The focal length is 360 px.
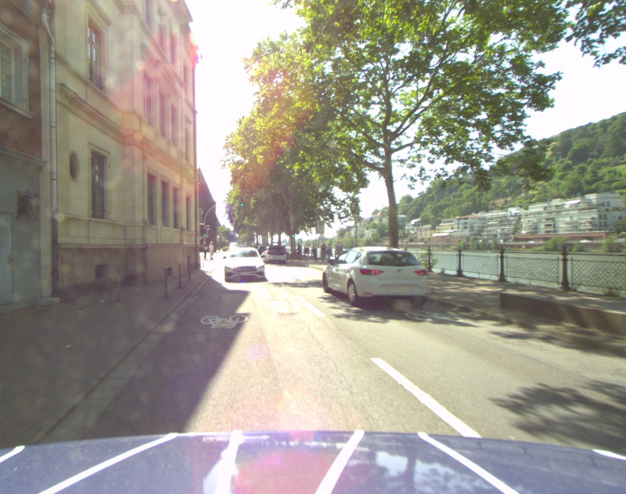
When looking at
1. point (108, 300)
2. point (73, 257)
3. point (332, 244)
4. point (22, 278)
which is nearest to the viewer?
point (22, 278)

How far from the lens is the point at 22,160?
6.98 metres

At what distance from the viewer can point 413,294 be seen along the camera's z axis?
313 inches

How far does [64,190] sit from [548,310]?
10.9m

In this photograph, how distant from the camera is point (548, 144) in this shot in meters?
18.0

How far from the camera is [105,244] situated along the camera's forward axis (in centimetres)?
1062

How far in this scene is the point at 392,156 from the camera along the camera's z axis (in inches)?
852

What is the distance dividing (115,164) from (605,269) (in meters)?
14.7

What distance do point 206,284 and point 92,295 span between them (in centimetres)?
592

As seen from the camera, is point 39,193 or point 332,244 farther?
point 332,244

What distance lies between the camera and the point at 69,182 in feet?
28.4

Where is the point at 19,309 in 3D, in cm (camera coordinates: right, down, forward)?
(-673, 144, 706)

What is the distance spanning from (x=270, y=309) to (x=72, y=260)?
18.5 feet

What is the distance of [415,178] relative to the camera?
21.1 meters

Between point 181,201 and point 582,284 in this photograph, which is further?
point 181,201

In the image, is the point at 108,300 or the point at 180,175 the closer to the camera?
the point at 108,300

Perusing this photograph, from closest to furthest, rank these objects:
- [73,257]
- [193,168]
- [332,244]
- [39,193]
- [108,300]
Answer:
[39,193] → [73,257] → [108,300] → [193,168] → [332,244]

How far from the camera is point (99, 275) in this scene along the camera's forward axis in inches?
417

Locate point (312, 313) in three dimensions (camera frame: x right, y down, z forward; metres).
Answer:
(-0.11, 1.47, 8.16)

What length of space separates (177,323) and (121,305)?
2.42 m

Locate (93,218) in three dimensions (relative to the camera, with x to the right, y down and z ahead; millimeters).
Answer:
(-6935, -913, 10216)

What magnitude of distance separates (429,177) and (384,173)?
242 cm

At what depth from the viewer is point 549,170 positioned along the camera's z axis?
60.4 feet
